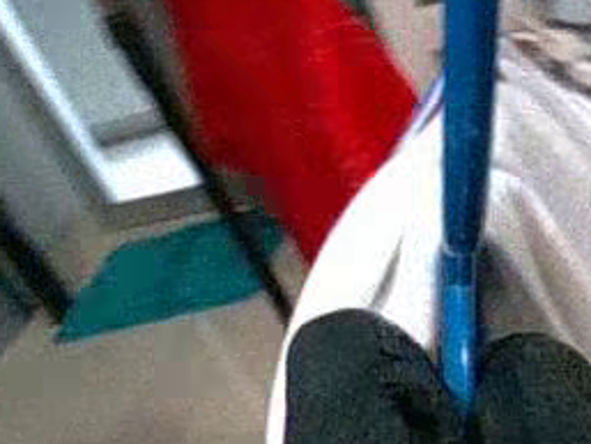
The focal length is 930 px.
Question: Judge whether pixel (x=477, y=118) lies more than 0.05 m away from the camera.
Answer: yes

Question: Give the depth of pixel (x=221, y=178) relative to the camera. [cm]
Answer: 86.9

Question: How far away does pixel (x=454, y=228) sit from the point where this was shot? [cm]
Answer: 8.8

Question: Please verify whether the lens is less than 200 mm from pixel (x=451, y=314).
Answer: yes

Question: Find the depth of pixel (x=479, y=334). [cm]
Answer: 9.1

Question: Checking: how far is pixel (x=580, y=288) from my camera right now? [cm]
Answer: 13.6

